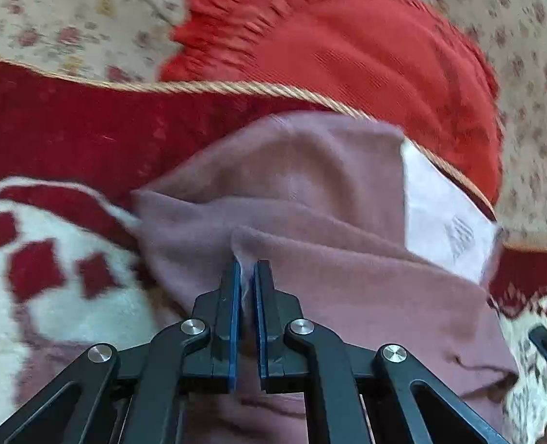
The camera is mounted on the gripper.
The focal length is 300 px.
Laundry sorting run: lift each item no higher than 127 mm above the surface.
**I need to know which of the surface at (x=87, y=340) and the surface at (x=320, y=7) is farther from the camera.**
the surface at (x=320, y=7)

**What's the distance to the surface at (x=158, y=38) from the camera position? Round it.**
about 24 cm

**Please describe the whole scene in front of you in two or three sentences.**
A loosely bunched piece of mauve fabric with a white patch lies right in front of my black gripper fingers. Behind it are a bright red piece of fabric and a dark red surface edged with twisted cord. Patterned fabrics in red and pale tones surround them.

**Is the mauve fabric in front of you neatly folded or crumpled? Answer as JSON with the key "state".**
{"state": "crumpled"}

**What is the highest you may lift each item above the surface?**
No higher than 127 mm

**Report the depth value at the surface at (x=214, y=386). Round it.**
about 7 cm

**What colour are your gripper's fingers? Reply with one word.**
Black

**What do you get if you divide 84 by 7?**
Dividing 84 by 7 gives 12.

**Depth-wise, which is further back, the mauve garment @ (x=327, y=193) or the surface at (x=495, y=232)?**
the surface at (x=495, y=232)

